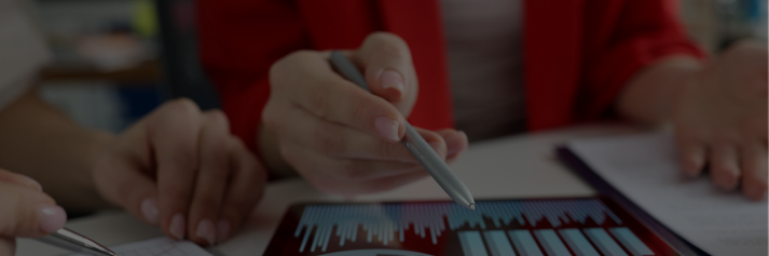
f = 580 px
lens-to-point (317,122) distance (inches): 15.9
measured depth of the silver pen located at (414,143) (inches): 13.9
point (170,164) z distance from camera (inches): 16.6
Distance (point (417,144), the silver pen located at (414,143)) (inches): 0.1
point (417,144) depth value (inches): 13.8
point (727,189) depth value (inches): 19.6
